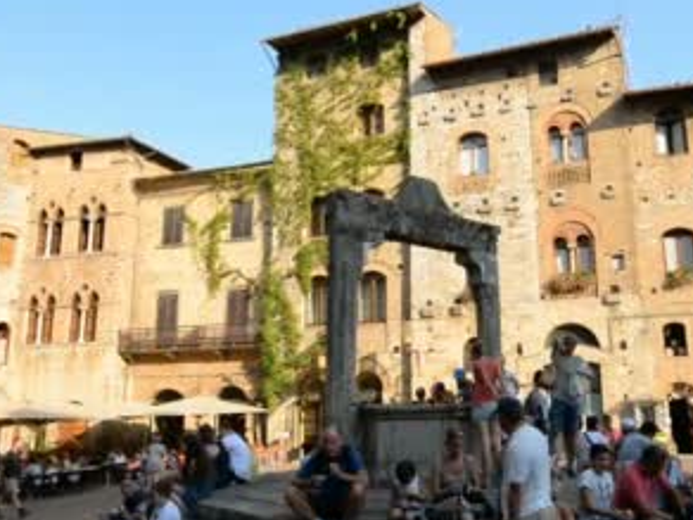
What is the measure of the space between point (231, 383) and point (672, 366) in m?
15.7

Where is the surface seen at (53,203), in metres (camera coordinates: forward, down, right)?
(30.99, -2.37, -12.05)

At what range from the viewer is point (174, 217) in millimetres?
29713

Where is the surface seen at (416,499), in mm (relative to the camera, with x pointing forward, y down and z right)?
(6453, 2213, 661)

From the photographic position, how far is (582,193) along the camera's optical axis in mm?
22718

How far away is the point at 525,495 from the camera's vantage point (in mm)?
5092

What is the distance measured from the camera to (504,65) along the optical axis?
2498 cm

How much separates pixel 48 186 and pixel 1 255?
337cm

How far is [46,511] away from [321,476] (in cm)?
1214

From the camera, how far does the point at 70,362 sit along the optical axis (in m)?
29.0

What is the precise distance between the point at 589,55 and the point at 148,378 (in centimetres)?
2042

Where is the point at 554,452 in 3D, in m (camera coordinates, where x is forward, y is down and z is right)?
(10.76, 3.02, 3.28)

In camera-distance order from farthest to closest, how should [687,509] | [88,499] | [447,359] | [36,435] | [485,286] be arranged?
1. [36,435]
2. [447,359]
3. [88,499]
4. [485,286]
5. [687,509]

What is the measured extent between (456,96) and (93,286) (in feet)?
53.3

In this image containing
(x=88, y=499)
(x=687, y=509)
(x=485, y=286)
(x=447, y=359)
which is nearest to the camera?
(x=687, y=509)

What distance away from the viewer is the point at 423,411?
8.43m

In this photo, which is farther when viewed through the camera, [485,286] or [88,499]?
[88,499]

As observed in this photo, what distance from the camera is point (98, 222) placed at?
99.6 ft

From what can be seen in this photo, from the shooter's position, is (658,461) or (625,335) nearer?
(658,461)

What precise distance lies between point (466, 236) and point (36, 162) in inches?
1019

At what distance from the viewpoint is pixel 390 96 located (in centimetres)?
2671

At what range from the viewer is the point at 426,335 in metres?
23.8
